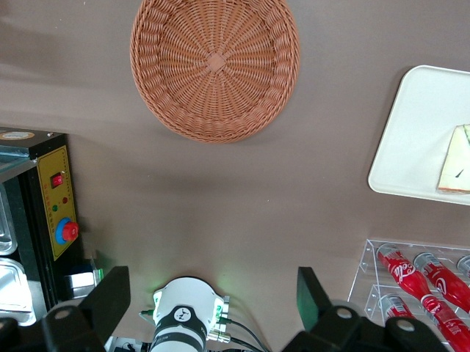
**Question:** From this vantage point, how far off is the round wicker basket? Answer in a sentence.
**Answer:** The round wicker basket lies at roughly 54.0 centimeters from the camera.

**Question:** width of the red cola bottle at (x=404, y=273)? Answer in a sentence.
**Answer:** To fit around the red cola bottle at (x=404, y=273), the fingers should spread 5.1 centimeters.

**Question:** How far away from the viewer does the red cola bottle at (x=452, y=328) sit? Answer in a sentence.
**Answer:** As far as I can tell, the red cola bottle at (x=452, y=328) is 55.7 centimeters from the camera.

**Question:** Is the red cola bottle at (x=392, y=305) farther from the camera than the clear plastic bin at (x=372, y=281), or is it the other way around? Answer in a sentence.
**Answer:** Of the pair the red cola bottle at (x=392, y=305) and the clear plastic bin at (x=372, y=281), the one farther out is the clear plastic bin.

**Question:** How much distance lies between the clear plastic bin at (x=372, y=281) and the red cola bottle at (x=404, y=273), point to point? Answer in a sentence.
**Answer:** In the real scene, the clear plastic bin at (x=372, y=281) and the red cola bottle at (x=404, y=273) are separated by 15.0 centimeters, point to point.

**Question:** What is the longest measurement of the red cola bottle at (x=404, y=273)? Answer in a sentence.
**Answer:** The physical length of the red cola bottle at (x=404, y=273) comes to roughly 14.7 centimeters.

